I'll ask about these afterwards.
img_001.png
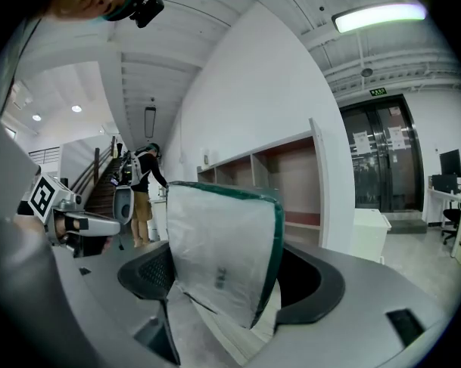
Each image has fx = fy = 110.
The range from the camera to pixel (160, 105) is 1793 mm.
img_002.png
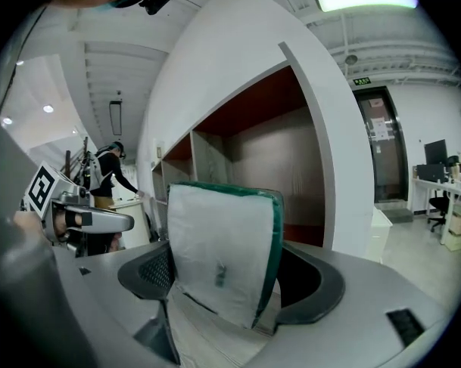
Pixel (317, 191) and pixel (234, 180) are 229 mm apart.
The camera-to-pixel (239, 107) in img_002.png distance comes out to 197 mm.
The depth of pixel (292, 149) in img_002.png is 232 mm.
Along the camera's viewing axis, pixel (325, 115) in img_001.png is 325 mm out.
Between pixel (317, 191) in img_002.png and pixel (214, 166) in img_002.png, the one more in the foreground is pixel (317, 191) in img_002.png.
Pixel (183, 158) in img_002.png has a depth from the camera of 540 mm.
